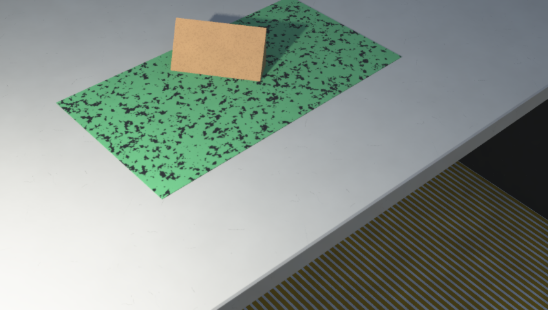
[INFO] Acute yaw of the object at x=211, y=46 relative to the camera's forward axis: 81 deg
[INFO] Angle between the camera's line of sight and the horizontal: 43 deg
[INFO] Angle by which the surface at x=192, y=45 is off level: 54 deg
